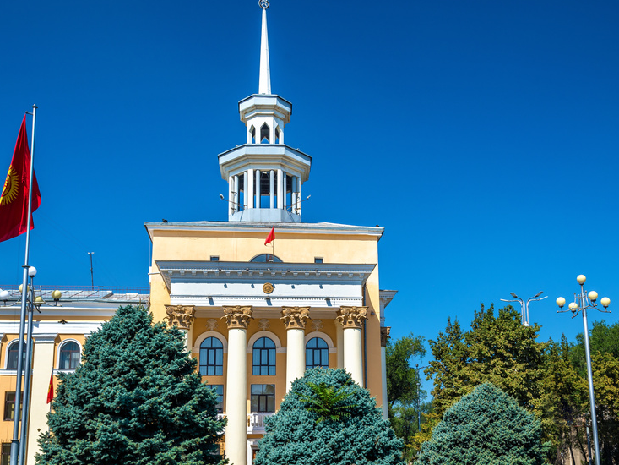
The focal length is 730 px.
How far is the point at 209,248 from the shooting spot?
41.0m

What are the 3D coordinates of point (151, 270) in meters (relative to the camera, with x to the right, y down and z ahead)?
(-9.06, 2.17, 41.86)

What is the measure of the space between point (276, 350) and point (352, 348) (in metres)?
5.01

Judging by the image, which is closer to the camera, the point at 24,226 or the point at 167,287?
the point at 24,226

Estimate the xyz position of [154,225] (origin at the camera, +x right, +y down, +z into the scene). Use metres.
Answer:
(-8.76, -0.40, 41.20)

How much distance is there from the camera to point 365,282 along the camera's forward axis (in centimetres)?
3904

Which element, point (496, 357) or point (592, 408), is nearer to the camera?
point (592, 408)

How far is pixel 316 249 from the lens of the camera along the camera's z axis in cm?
4174

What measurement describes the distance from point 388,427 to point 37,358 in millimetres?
30969

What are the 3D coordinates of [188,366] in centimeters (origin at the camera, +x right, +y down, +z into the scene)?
(-372, 413, 2238)

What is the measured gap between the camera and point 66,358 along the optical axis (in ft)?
144

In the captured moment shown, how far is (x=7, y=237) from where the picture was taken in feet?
59.8

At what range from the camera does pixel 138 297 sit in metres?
49.8

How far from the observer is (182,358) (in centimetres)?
2220

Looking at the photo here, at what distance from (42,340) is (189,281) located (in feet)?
42.1

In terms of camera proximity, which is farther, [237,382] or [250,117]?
[250,117]

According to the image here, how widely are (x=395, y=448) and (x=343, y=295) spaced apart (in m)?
18.9

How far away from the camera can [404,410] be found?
76316 mm

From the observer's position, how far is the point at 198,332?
38512mm

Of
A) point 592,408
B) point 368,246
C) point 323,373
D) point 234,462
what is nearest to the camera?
point 323,373

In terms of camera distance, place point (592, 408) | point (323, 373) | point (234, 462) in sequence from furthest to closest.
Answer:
point (234, 462) → point (592, 408) → point (323, 373)

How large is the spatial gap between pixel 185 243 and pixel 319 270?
871cm

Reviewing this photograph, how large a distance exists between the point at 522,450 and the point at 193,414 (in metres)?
9.56
